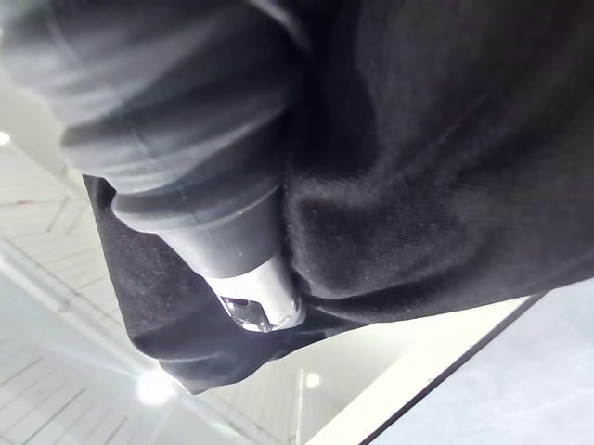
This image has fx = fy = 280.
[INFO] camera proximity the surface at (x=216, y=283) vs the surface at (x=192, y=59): the surface at (x=192, y=59)
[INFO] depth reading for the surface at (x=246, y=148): 55 mm
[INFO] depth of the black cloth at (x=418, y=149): 56 mm
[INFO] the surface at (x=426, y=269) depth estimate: 68 mm
